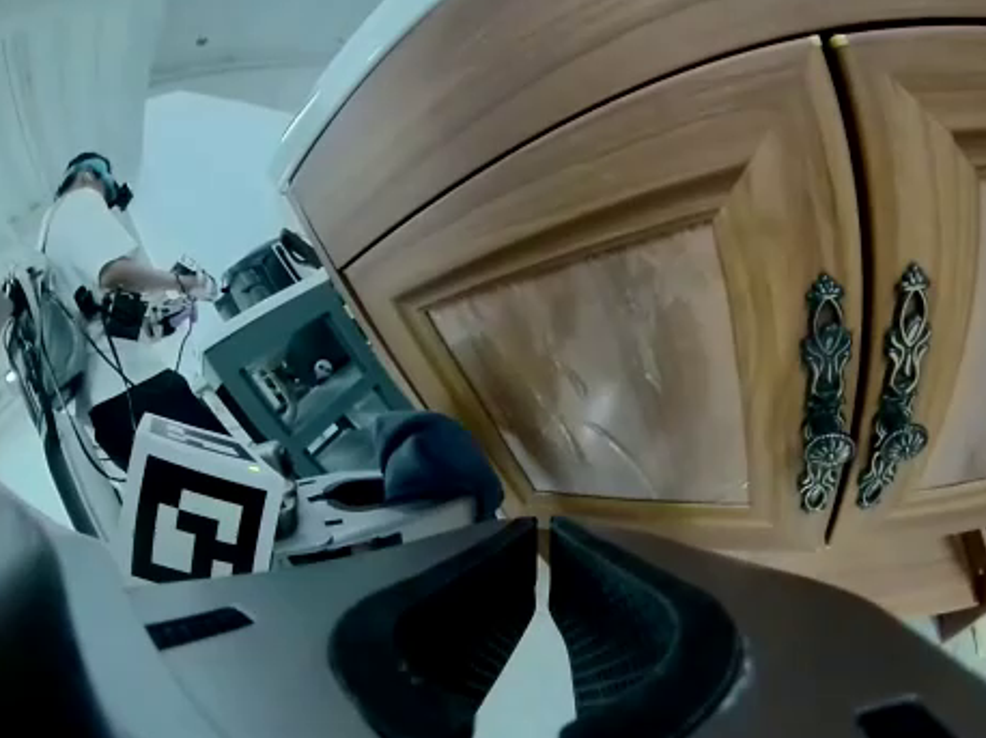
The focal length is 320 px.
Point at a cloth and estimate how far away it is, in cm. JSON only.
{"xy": [427, 455], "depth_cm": 19.4}
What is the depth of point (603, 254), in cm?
13.4
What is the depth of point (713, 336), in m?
0.134
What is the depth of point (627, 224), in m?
0.119
